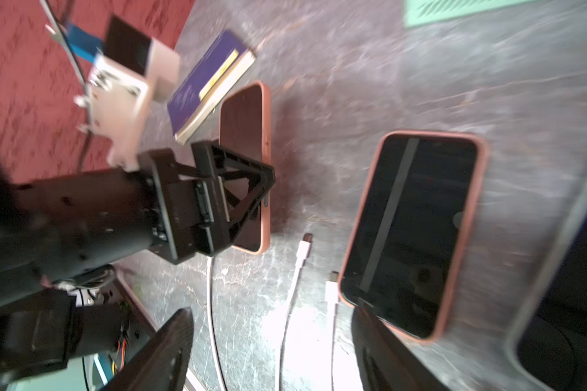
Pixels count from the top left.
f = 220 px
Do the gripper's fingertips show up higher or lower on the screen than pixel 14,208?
In the image, the gripper's fingertips appear lower than pixel 14,208.
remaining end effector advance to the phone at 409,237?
0.084 m or so.
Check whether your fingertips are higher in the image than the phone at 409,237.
No.
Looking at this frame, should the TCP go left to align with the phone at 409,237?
no
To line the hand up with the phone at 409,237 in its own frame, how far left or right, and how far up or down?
It's 0.111 m to the right and 0.020 m down in the gripper's frame.
